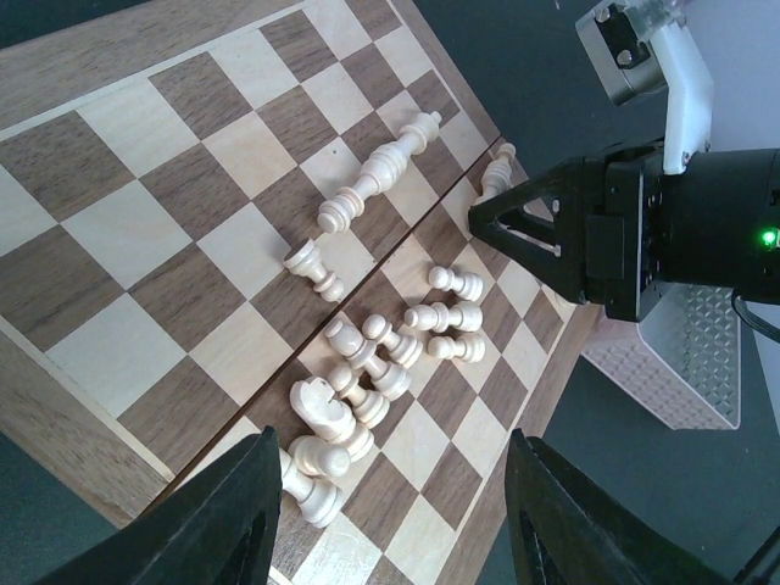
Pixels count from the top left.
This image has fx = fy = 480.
How far apart are the fingertips and the small cream wooden pawn @ (405, 347) in millimeters? A rough figure will do.
Answer: Something like 120 mm.
